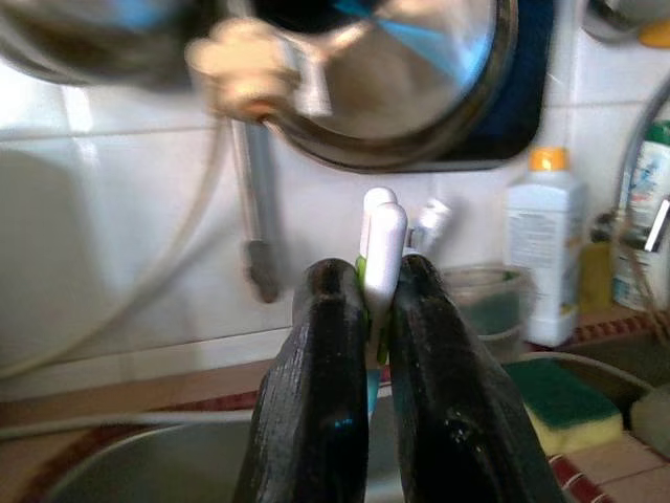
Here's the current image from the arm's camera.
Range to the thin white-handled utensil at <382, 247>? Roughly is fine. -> approximately 0.08 m
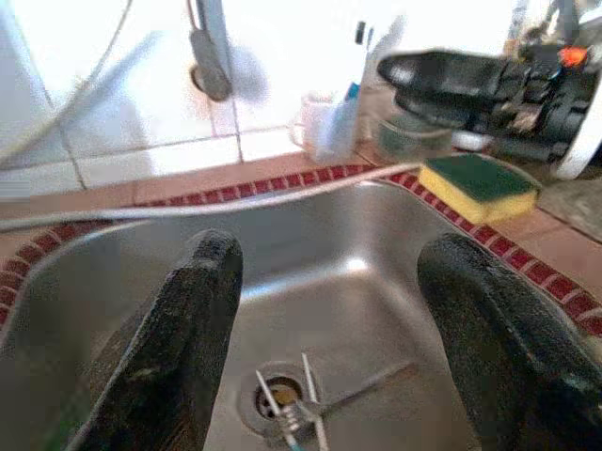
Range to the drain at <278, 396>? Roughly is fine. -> approximately 0.39 m
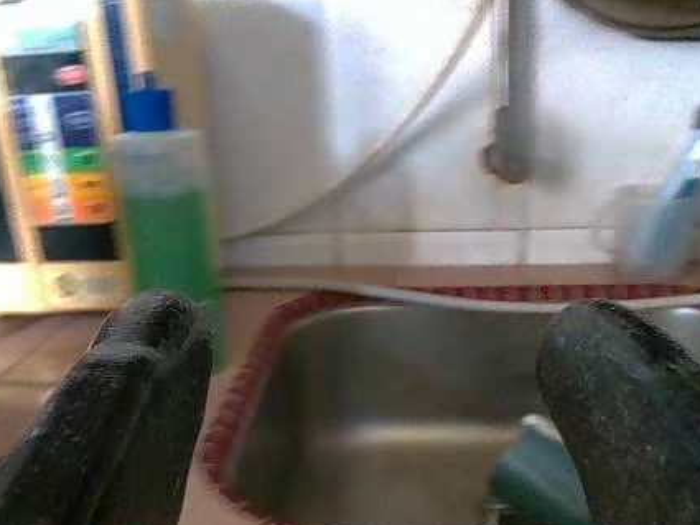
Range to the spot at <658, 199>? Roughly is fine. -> approximately 0.59 m
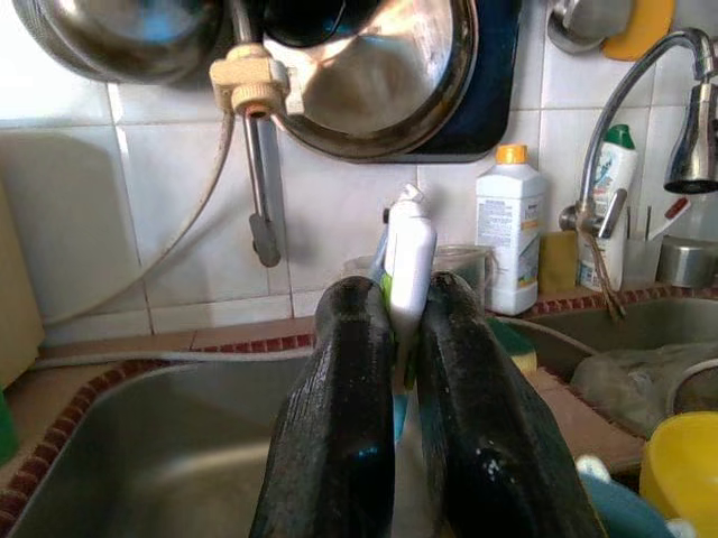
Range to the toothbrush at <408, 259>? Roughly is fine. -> approximately 0.08 m
